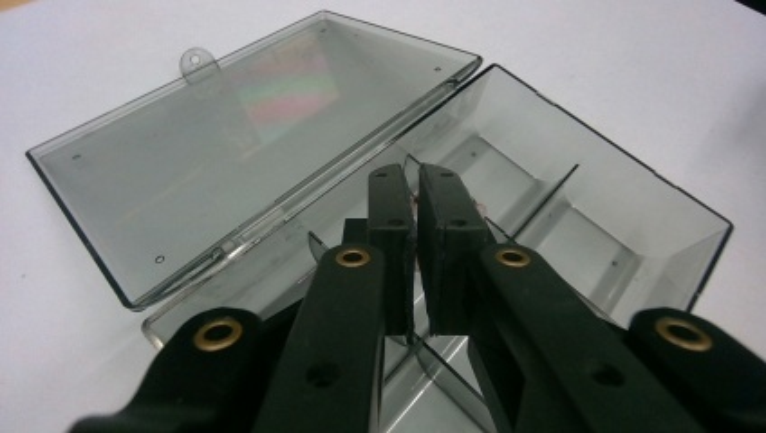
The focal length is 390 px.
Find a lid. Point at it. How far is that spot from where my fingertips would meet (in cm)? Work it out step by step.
Where the fingertips would meet: at (400, 199), depth ≈ 10.8 cm
Lid: at (179, 175), depth ≈ 18.9 cm
Ahead = object depth - fingertip depth = 18.9 - 10.8 = 8.1 cm
Right of the fingertips ≈ -10.3 cm
Down from the fingertips ≈ -1.5 cm
Distance = sqrt(ahead^2 + right^2 + down^2) = sqrt(8.1^2 + (-10.3)^2 + (-1.5)^2) = 13.2 cm
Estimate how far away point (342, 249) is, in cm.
8.0
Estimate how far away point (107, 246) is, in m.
0.170
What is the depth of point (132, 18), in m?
0.245
